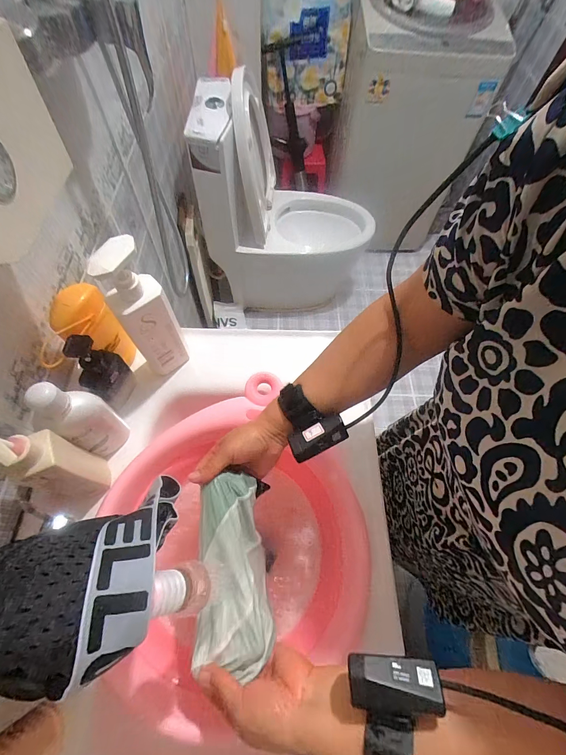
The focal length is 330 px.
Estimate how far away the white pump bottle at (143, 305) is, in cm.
46.9
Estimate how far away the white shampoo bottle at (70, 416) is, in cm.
43.4
